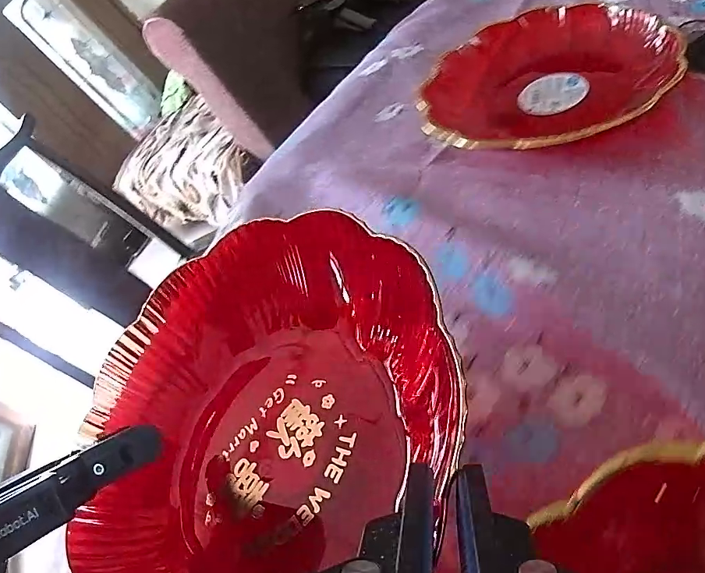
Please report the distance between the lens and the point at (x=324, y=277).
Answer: 21.1cm
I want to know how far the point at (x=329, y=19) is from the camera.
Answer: 114.9cm
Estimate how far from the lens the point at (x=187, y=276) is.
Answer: 22.9cm
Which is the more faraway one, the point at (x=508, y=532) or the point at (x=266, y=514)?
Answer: the point at (x=266, y=514)
